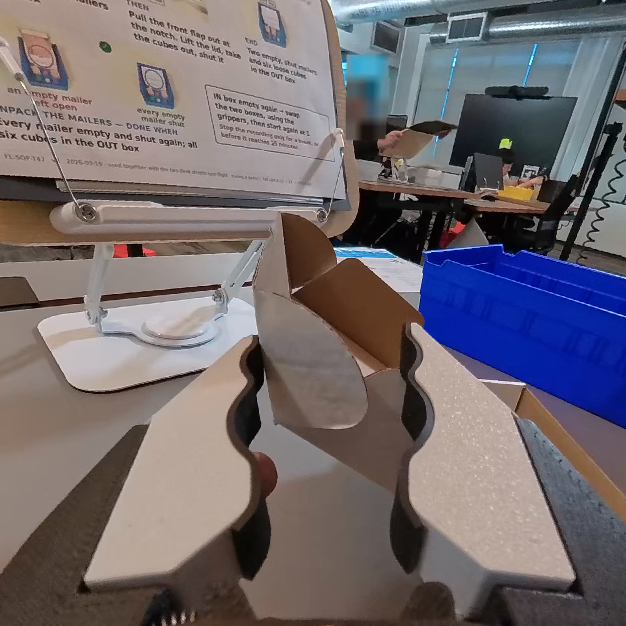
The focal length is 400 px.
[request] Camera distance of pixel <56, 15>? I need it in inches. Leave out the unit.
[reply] 11.1
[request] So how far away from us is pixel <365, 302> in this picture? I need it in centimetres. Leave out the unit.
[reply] 28.0
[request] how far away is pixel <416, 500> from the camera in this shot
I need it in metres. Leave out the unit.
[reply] 0.069
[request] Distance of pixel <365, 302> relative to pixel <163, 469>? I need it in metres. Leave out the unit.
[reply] 0.215
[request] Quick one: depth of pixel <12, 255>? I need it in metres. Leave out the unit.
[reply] 2.893
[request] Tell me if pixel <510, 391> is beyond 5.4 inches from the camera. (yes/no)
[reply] yes
